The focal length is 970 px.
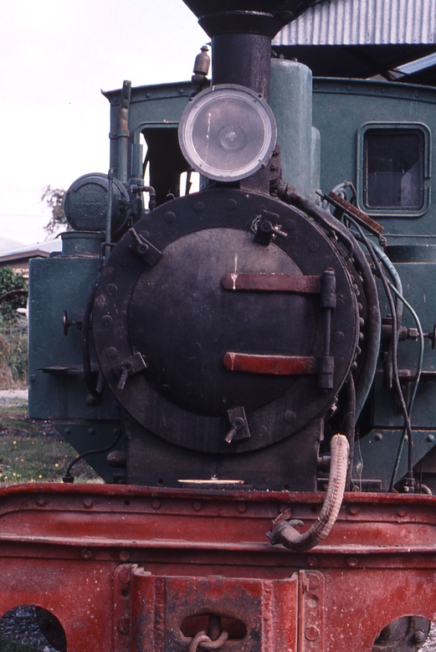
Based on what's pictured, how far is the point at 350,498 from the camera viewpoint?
3.16 meters

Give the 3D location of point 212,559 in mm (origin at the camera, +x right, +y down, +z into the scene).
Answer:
(-16, 754, 3162)

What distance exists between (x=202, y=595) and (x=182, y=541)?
0.19m

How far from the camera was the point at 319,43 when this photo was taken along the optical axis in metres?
10.4

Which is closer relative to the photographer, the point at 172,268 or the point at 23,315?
the point at 172,268

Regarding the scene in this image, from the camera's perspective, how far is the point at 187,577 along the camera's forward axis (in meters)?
3.11

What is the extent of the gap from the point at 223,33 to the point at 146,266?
97 centimetres

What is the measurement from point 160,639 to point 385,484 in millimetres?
1472

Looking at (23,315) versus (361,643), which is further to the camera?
(23,315)

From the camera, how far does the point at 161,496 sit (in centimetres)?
320

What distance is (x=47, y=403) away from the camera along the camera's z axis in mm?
4245

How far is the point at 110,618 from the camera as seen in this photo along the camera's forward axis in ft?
10.5

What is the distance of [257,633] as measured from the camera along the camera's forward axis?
3031 mm

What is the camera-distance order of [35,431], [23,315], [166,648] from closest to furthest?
[166,648] < [35,431] < [23,315]

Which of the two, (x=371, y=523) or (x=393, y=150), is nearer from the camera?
(x=371, y=523)

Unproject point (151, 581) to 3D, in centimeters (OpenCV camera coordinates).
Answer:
(-21, 80, 307)

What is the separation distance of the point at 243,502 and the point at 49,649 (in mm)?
1627

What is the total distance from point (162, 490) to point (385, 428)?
1.25m

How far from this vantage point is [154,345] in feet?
11.2

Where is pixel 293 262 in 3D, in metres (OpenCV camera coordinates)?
(0.26, -0.22, 3.37)

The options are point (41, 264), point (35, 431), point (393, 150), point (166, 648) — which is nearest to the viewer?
point (166, 648)

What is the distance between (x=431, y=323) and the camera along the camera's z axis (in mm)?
4120

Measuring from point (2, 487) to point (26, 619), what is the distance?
189cm
